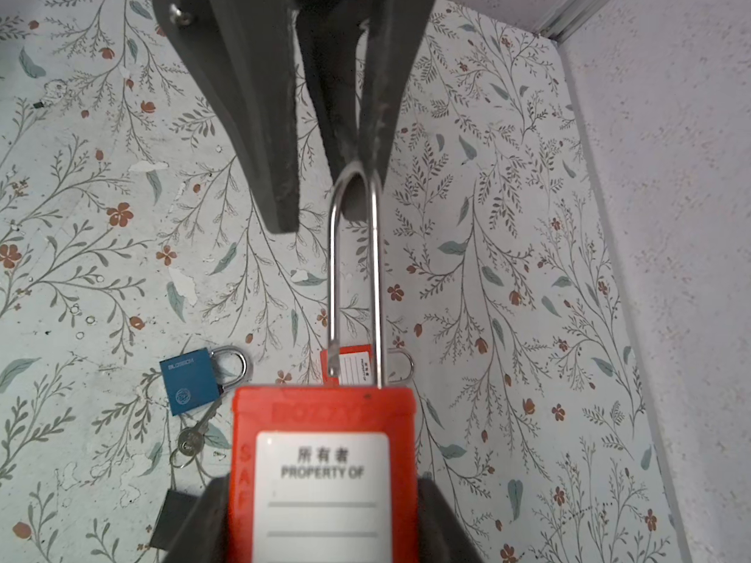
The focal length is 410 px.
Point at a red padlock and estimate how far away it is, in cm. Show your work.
Pixel: (321, 547)
Endpoints: (233, 403), (416, 403)
Apparent span = 416 - 233 = 183 px
Real span ≈ 3.8 cm
Depth = focal length × real span / apparent span = 410 × 3.8 / 183 = 8.5 cm
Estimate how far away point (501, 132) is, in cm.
52.0
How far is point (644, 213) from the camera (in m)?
0.540
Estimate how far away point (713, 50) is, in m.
0.482
